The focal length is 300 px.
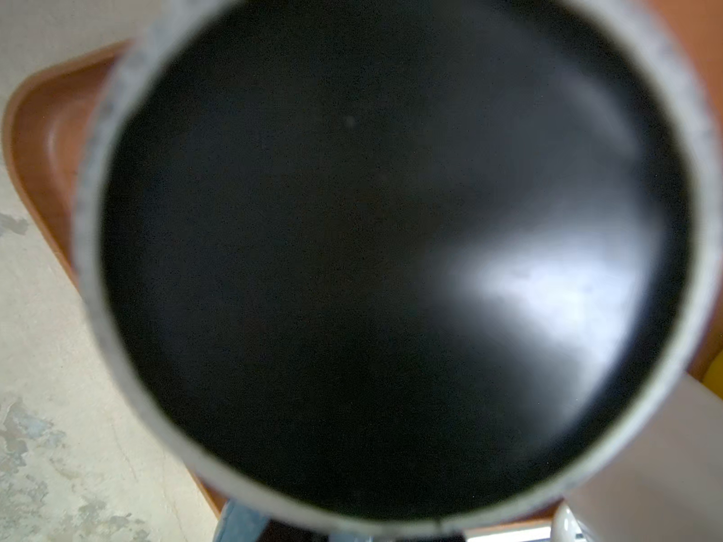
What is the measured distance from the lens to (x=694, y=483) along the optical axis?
10.3 cm

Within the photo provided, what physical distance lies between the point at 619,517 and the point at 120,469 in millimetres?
271

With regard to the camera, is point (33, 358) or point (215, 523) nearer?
point (33, 358)

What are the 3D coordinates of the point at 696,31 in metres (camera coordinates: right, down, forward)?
(0.119, -0.079, 0.101)

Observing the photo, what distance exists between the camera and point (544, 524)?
185 mm

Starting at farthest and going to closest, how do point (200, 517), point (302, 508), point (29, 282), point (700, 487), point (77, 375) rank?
point (200, 517) > point (77, 375) > point (29, 282) > point (700, 487) > point (302, 508)

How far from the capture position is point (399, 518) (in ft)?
0.201

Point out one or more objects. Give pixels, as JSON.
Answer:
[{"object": "black mug", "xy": [392, 258]}]

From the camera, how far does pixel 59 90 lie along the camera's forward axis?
11.5cm

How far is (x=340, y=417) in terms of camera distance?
66 millimetres

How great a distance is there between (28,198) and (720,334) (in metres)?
0.315

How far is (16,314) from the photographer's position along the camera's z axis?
0.164 meters

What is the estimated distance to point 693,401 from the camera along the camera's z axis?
0.125 metres

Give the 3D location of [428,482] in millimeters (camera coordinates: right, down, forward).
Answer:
(14, 40, 63)

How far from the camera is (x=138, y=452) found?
19.8 cm

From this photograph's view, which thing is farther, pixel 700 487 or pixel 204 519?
pixel 204 519

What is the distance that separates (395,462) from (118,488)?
0.776 feet
